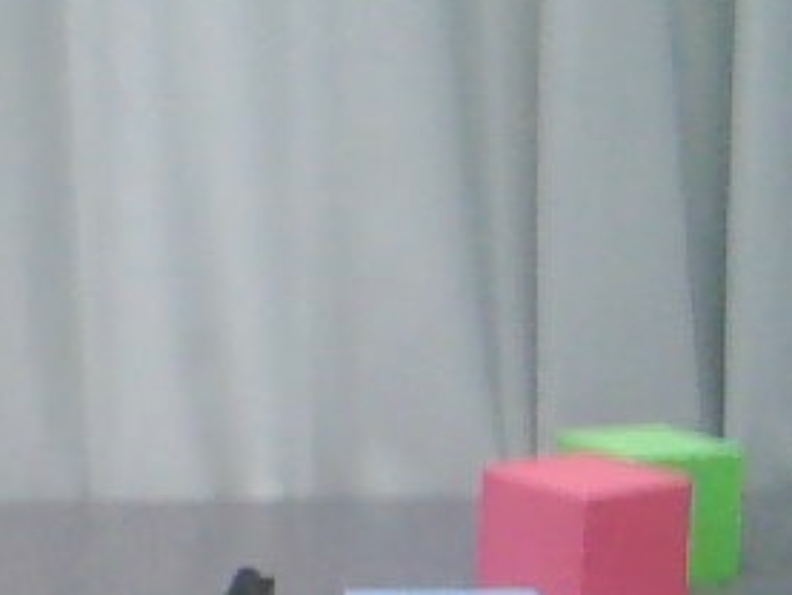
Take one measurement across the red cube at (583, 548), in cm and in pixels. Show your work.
Real size: about 8.2 cm
Opposite edges: (482, 546), (687, 551)
Size in the image = sqrt((687 - 482)^2 + (551 - 546)^2) = 205 px
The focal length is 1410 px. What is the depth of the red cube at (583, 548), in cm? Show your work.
Depth = focal length * real size / size in the image = 1410 * 8.2 / 205 = 56.4 cm
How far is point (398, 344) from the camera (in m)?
0.78
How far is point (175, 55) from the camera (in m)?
0.75
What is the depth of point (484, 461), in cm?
80.0
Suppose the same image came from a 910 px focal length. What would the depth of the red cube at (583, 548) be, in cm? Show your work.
Depth = focal length * real size / size in the image = 910 * 8.2 / 205 = 36.4 cm
